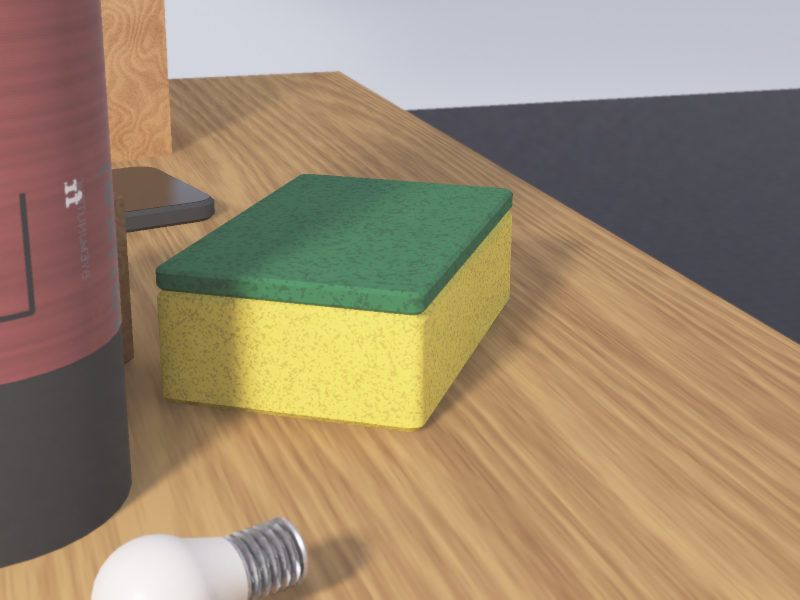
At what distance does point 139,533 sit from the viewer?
0.29 m

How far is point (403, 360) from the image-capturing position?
1.096ft

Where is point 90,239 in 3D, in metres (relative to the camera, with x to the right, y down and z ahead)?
(-0.064, -0.012, 0.277)

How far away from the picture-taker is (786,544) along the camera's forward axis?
288 millimetres

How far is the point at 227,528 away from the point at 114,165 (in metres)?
0.36

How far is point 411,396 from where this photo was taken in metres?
0.34

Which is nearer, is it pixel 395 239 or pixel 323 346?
pixel 323 346

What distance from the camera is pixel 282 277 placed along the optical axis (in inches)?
13.38

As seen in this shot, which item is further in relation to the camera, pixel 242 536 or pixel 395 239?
pixel 395 239

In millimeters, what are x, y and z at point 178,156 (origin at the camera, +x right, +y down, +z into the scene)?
(-105, -68, 640)

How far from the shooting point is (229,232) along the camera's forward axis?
37.9 cm

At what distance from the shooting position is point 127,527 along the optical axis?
0.965 feet

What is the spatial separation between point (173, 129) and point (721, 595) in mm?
491

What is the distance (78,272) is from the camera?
0.28m

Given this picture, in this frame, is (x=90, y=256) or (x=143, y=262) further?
(x=143, y=262)

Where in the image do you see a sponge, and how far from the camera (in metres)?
(336, 300), 0.334 metres

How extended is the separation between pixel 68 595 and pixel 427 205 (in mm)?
181

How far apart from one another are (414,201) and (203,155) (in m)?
0.25
